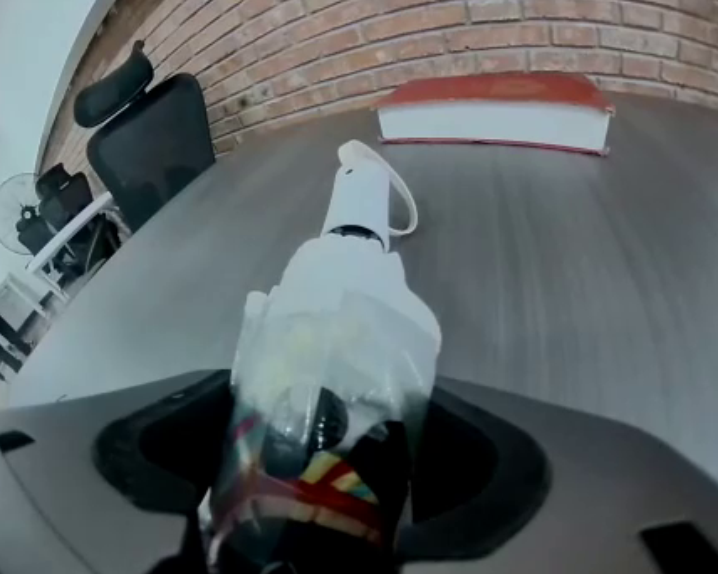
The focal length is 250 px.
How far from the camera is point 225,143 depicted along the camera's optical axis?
0.790 meters

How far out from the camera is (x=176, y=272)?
251 millimetres

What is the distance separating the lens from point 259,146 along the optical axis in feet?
1.677

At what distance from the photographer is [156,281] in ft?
0.824

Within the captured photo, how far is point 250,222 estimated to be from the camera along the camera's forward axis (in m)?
0.280

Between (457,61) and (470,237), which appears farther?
(457,61)

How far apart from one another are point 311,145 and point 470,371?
431 millimetres

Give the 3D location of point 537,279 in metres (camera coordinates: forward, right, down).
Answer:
(0.148, 0.113, -0.002)

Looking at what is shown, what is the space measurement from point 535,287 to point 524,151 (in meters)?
0.185

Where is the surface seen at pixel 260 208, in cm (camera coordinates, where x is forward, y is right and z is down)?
(29.4, -12.3, -9.8)

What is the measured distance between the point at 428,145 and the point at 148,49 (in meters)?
1.105

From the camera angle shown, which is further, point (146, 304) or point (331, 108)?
point (331, 108)

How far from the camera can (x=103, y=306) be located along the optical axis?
0.816 feet

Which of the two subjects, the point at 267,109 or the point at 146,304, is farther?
the point at 267,109

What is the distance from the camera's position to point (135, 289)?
0.830ft

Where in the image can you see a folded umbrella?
(324, 376)

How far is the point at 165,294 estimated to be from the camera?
0.230 m

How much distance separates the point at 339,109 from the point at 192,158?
0.473 meters
